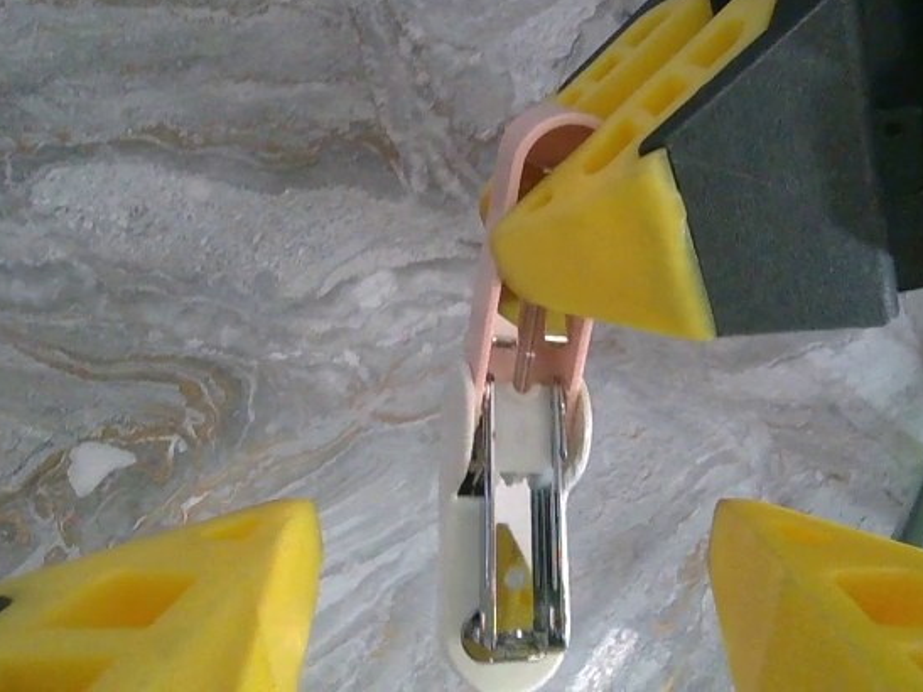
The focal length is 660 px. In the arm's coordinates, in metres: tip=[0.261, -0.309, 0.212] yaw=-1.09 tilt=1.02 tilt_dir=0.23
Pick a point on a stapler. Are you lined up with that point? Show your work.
Stapler: pixel (515, 557)
Spot straight below the gripper: (429, 574)
Offset right in the picture ~ 0.015 m
Offset up in the picture ~ 0.003 m
Picture right, in the arm's axes = (cos(yaw), sin(yaw)) = (cos(-1.09), sin(-1.09)) = (0.462, -0.887)
Picture up, in the arm's axes = (-sin(yaw), cos(yaw)) = (0.887, 0.462)
Move = offset right * picture right + offset up * picture up = 0.015 * (0.462, -0.887) + 0.003 * (0.887, 0.462) = (0.010, -0.012) m
Target = tip + move = (0.261, -0.309) + (0.010, -0.012) = (0.271, -0.321) m
Distance to move = sqrt(0.010**2 + (-0.012)**2) = 0.016 m
Lined up (within 0.02 m)? 0.016 < 0.02, so yes
